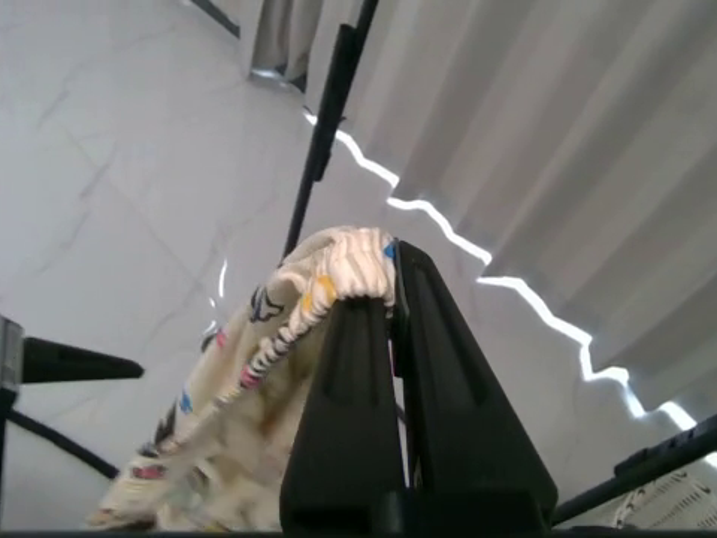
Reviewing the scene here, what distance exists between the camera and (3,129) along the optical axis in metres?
1.334

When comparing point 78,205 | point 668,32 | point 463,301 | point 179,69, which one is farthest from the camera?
point 179,69

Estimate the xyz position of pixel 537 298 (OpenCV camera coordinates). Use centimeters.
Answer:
(55.1, 9.0, 151.0)

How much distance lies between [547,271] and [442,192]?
0.415m

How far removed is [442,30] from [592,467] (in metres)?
1.220

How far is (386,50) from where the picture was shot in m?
1.519

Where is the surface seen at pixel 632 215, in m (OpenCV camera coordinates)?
(0.686, -0.133, 1.224)

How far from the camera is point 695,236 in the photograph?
114.7 cm

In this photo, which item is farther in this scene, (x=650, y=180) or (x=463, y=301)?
(x=463, y=301)

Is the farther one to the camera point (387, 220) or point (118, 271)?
point (387, 220)

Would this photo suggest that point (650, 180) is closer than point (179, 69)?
Yes

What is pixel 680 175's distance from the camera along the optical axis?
1119 mm

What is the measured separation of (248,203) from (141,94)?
60.1 cm

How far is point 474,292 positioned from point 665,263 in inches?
19.63

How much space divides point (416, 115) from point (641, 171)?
0.666 m

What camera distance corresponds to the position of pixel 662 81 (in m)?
1.071

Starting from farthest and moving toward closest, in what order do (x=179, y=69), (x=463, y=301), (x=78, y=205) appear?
1. (x=179, y=69)
2. (x=463, y=301)
3. (x=78, y=205)

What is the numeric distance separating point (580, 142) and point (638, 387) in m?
0.700

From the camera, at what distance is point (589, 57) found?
1.148m

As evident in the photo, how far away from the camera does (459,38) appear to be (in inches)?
51.97

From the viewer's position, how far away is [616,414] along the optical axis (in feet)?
4.388

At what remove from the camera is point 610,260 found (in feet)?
4.285

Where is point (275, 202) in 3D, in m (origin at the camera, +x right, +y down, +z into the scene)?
(-0.255, -0.204, 1.476)
